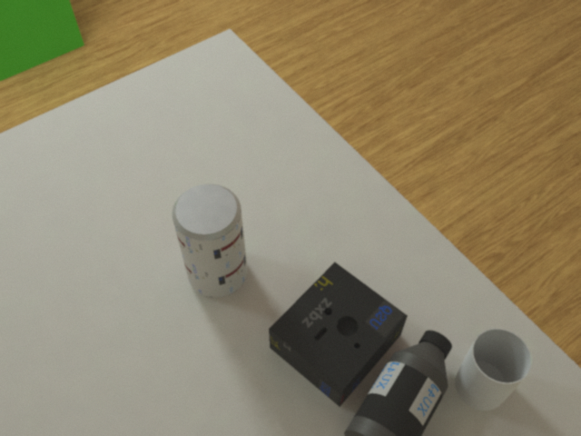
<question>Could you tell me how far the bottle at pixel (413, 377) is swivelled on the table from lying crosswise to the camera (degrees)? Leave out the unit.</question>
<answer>56</answer>
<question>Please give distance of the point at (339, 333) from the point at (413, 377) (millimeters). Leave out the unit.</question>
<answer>82</answer>
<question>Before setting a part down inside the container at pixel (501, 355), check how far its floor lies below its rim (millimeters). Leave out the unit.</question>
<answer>73</answer>
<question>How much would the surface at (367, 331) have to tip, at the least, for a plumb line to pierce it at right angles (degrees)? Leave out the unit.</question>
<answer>0</answer>
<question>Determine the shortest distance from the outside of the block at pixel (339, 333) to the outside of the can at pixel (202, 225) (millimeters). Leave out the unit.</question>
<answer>70</answer>
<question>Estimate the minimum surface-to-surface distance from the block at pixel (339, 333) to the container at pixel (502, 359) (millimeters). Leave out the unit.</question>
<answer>65</answer>
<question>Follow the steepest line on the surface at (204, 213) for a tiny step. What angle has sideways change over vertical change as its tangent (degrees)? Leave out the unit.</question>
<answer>90</answer>
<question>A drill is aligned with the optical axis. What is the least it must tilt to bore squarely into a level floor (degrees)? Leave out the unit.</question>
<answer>35</answer>
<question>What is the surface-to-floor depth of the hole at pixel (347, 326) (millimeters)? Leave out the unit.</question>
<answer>8</answer>
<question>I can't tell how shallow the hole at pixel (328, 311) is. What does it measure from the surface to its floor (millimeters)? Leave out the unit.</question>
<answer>11</answer>
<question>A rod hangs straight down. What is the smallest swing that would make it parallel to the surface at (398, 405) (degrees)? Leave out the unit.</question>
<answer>90</answer>
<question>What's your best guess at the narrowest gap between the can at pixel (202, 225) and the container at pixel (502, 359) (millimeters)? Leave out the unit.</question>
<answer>239</answer>
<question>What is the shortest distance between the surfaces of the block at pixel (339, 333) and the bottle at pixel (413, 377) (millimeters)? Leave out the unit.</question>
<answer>11</answer>
